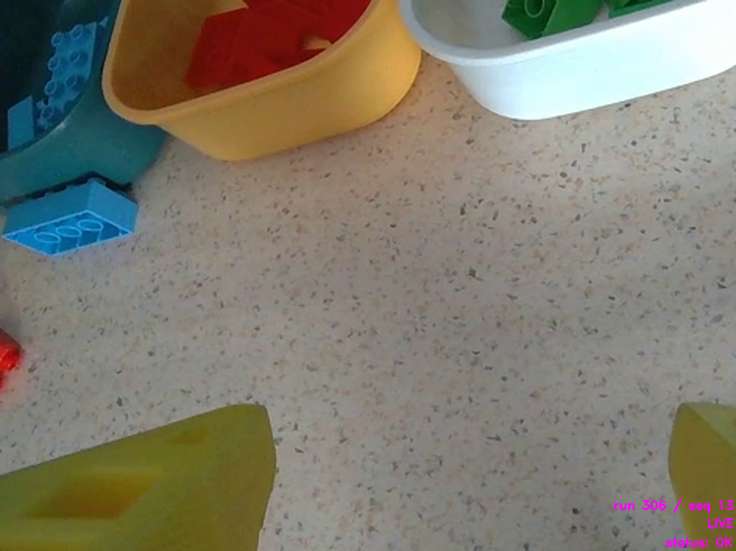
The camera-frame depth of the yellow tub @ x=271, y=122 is 29 cm.
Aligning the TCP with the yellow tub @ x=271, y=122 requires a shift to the left.
